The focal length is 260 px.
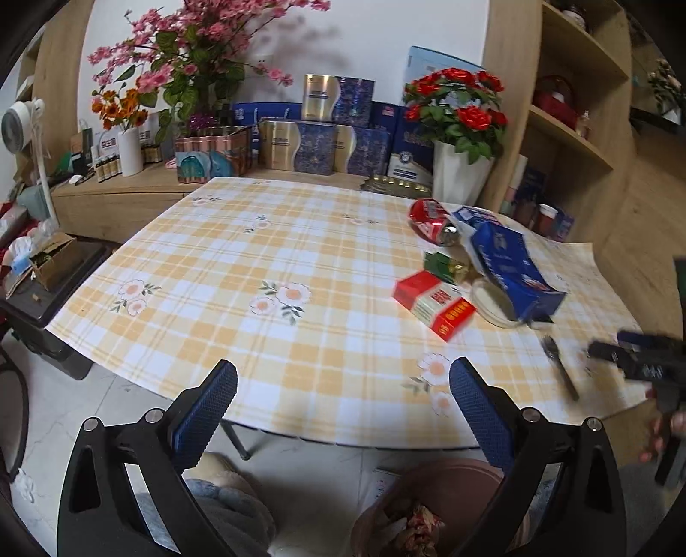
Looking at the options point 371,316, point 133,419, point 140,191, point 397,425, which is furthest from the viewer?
point 140,191

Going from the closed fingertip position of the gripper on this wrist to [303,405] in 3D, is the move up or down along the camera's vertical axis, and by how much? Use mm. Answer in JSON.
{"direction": "down", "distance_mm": 61}

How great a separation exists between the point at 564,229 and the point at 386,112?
740 mm

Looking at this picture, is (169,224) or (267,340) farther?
(169,224)

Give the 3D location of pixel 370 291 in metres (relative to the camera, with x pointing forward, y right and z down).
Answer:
(0.315, 0.035, 0.007)

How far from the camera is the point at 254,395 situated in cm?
19.2

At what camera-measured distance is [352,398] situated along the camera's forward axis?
0.204 meters

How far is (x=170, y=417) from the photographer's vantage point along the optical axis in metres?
0.062

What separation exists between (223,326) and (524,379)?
0.330 metres

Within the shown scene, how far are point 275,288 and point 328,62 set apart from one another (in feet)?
2.915

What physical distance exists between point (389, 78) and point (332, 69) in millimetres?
203

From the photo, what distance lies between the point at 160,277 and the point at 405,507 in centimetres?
52.1

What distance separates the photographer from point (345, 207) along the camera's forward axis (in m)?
0.507

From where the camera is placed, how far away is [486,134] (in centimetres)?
49.1

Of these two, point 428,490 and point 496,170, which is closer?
point 428,490

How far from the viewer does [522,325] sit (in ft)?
0.991

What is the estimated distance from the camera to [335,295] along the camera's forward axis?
300 millimetres

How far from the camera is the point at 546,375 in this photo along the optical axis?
23.5 cm

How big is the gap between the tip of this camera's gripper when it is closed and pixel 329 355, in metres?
0.110

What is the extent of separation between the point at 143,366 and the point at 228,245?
0.213m

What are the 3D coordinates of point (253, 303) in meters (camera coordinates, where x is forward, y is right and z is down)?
(0.272, -0.094, 0.020)

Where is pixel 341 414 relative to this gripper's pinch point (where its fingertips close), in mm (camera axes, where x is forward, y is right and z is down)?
(61, 0, 68)

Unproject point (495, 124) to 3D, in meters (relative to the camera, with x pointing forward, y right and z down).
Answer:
(0.507, 0.403, -0.419)

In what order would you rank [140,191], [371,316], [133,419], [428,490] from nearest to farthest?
[371,316], [428,490], [133,419], [140,191]

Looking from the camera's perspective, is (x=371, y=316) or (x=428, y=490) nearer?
(x=371, y=316)

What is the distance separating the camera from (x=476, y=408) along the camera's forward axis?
7.9cm

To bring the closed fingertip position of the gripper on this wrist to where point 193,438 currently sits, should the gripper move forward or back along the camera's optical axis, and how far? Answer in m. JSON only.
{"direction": "back", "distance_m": 0.067}
